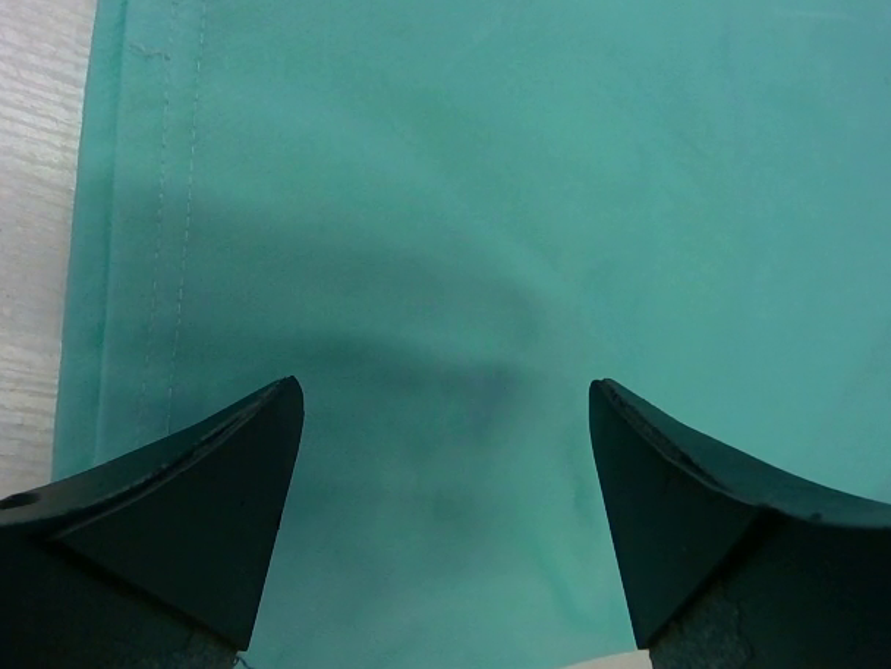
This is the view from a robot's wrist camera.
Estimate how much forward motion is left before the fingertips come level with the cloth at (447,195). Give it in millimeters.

The cloth at (447,195) is 55 mm ahead.

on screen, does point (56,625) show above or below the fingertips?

Point (56,625) appears below the fingertips in the shot.

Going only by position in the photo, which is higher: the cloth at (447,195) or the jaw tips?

In the photo, the cloth at (447,195) appears higher than the jaw tips.

